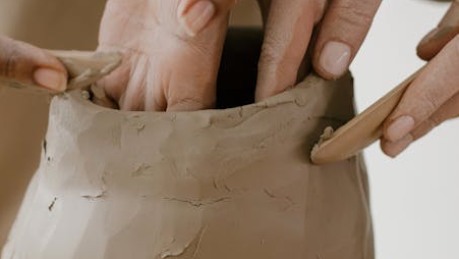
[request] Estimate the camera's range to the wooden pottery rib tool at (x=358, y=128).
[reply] About 712 millimetres.
